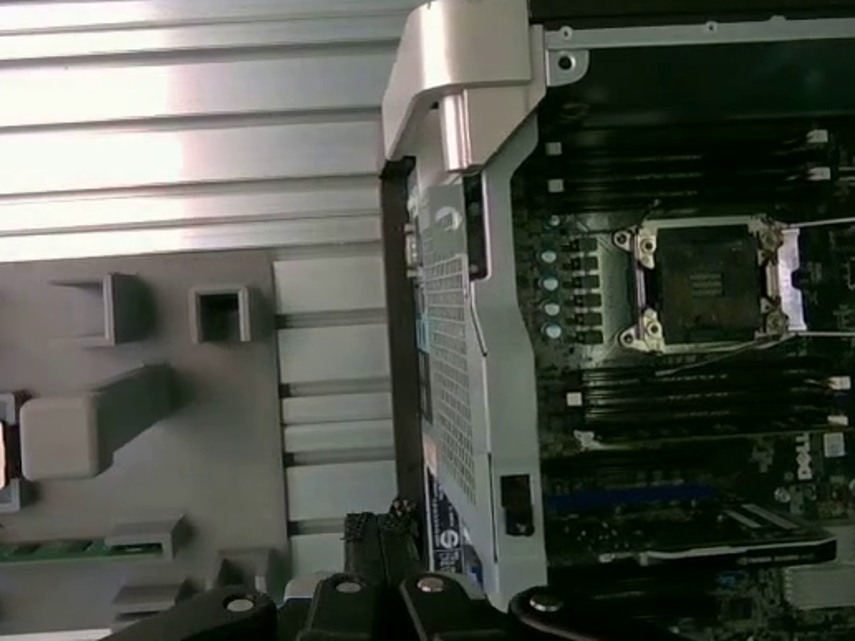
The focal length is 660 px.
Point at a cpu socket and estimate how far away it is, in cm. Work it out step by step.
Location: (713, 287)
Opposite edges: (633, 288), (791, 280)
Apparent span = √((791 − 633)² + (288 − 280)²) = 158 px
Actual span ≈ 8.8 cm
Depth = focal length × actual span ÷ apparent span = 660 × 8.8 ÷ 158 = 36.8 cm
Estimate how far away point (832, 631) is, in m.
0.365
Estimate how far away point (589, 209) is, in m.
0.367
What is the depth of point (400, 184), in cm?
36.7
